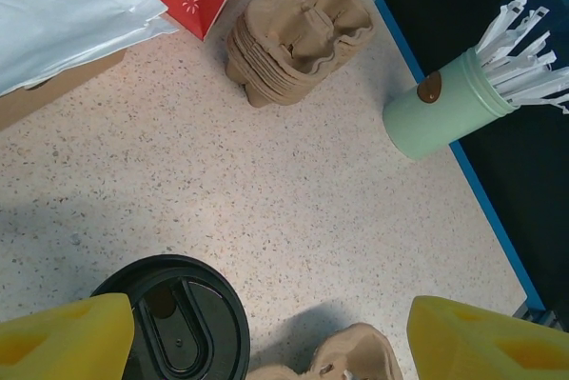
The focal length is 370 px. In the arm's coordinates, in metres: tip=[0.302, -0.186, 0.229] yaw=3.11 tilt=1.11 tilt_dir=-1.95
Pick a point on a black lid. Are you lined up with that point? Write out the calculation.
Black lid: pixel (177, 339)
Where the gripper would land if lowered straight down: (147, 344)
Gap right in the image ≈ 0.015 m
Gap up in the image ≈ 0.003 m
Image right, in the arm's axes = (cos(yaw), sin(yaw)) = (cos(3.11), sin(3.11)) = (-1.000, 0.032)
Image up, in the arm's axes = (-sin(yaw), cos(yaw)) = (-0.032, -1.000)
Move = gap right * image right + gap up * image up = 0.015 * (-1.000, 0.032) + 0.003 * (-0.032, -1.000) = (-0.015, -0.003) m
New position = tip + move = (0.302, -0.186) + (-0.015, -0.003) = (0.287, -0.189) m
Distance to move = sqrt((-0.015)^2 + (-0.003)^2) = 0.015 m
Lined up (within 0.02 m)? 0.015 < 0.02, so yes
